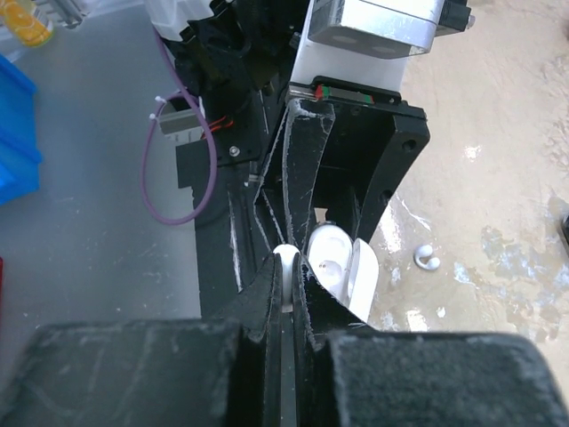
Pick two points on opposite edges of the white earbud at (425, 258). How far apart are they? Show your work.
Actual size ≈ 2.8 cm
Edges: (418, 246), (432, 269)
Size in pixels = √((432 − 418)² + (269 − 246)²) = 27 px
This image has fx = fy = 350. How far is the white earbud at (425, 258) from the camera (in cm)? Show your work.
Depth = focal length × actual size / size in pixels = 350 × 2.8 / 27 = 36.3 cm
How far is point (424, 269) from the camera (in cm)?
38.1
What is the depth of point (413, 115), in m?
0.178
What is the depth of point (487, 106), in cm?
43.9
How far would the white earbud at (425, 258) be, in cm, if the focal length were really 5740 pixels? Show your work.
Depth = focal length × actual size / size in pixels = 5740 × 2.8 / 27 = 595.3 cm
